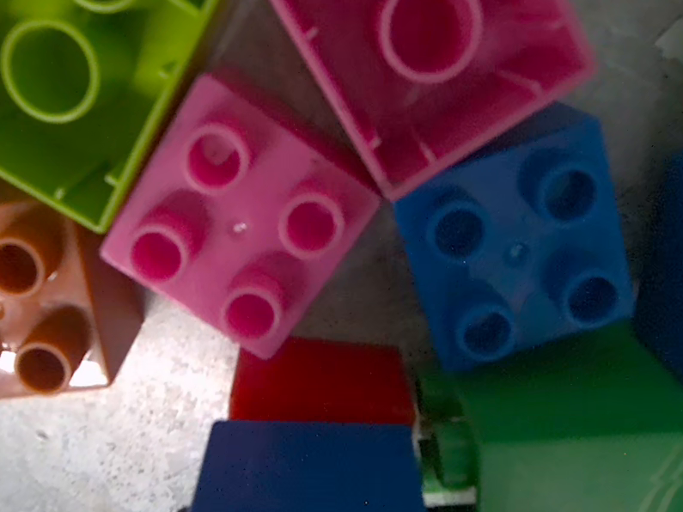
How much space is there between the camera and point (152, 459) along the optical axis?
0.126 meters

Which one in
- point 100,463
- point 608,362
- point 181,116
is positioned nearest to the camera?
point 181,116

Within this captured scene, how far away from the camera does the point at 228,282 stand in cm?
8.8

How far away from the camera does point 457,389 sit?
0.329ft

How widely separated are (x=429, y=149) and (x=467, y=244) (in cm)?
1.5

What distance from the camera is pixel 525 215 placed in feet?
0.295

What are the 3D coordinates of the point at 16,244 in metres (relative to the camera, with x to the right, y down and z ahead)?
(-0.047, -0.002, 0.080)

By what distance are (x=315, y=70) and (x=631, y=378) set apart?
0.071 meters

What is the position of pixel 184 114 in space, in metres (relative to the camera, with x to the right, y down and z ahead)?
(-0.022, -0.019, 0.079)

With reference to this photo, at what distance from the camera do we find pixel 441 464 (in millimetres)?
96

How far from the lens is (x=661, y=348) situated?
106mm

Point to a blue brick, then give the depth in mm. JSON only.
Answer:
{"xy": [307, 476], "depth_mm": 84}

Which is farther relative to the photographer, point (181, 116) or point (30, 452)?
point (30, 452)

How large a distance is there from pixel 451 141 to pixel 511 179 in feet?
0.040

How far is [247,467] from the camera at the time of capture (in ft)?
0.277

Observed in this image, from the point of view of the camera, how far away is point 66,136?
0.086 meters

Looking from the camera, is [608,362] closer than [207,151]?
No

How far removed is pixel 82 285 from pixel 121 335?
0.68 inches
